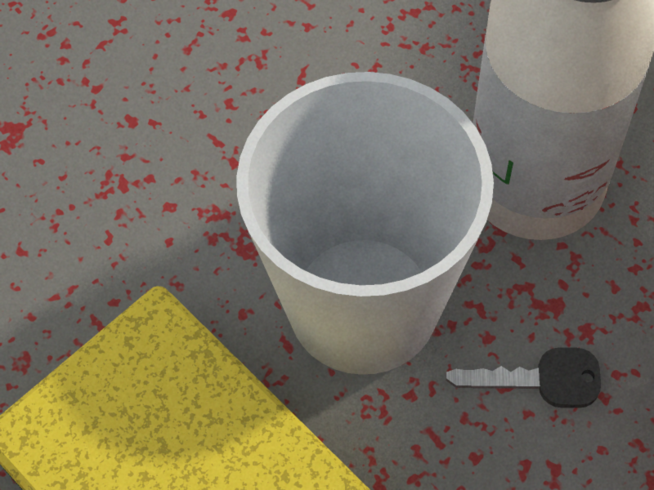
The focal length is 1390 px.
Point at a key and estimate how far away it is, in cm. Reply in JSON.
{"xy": [548, 378], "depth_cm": 41.8}
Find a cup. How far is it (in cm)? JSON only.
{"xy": [365, 212], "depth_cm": 42.6}
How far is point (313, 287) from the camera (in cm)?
34.9
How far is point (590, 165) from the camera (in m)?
0.40
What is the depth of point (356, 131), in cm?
39.3
